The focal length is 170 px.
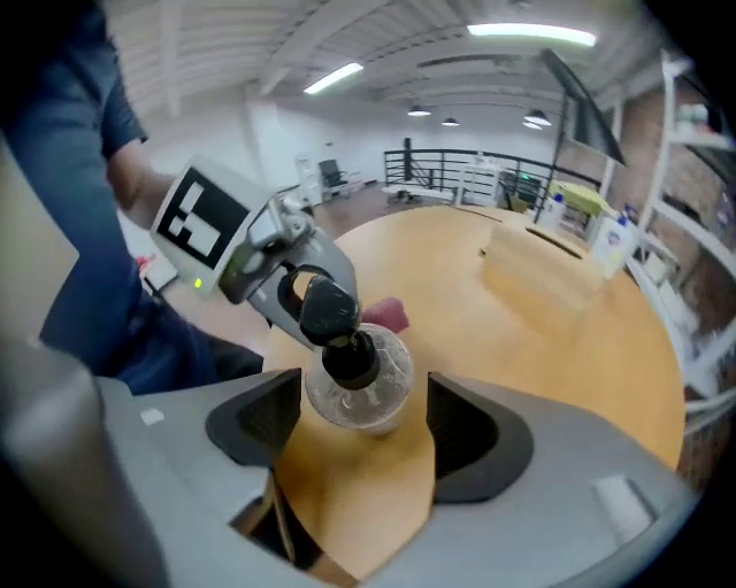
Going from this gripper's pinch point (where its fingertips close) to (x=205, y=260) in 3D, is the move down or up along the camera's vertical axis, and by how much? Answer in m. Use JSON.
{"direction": "up", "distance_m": 0.071}

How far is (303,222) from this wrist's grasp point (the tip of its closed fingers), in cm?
10.7

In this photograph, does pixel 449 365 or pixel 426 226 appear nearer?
pixel 449 365

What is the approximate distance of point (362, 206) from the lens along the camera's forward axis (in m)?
3.105

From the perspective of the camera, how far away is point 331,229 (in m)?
2.511

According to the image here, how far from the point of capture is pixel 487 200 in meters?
2.285

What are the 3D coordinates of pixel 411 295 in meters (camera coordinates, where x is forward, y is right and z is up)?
(0.285, 0.077, -0.012)

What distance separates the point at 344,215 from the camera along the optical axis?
2876 mm

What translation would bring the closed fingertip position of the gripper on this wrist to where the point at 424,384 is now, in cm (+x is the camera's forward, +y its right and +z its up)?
(7.1, 7.5, -5.6)

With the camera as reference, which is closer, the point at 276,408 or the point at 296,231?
the point at 276,408

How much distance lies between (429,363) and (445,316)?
8.0 cm

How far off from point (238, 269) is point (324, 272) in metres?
0.067

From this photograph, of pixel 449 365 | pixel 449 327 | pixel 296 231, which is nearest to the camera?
pixel 296 231

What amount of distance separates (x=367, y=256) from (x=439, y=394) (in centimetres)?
34.8

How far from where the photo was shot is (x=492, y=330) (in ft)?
0.684

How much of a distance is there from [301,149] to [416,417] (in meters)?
4.386

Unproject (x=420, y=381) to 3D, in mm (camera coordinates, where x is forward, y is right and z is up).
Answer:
(180, 63, -108)

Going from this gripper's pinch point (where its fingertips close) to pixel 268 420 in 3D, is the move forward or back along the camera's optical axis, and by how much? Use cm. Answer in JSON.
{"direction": "back", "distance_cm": 5.4}

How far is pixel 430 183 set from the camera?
10.456ft

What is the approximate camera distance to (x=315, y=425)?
0.519ft

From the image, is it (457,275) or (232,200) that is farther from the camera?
(457,275)

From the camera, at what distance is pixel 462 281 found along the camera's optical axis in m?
0.289

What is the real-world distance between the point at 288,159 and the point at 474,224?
3968mm

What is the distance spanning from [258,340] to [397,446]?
58.30 inches

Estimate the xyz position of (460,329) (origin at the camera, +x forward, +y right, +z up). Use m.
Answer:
(0.222, 0.133, -0.057)

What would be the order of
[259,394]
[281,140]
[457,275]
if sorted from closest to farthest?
[259,394]
[457,275]
[281,140]

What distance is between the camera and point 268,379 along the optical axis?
0.218 feet
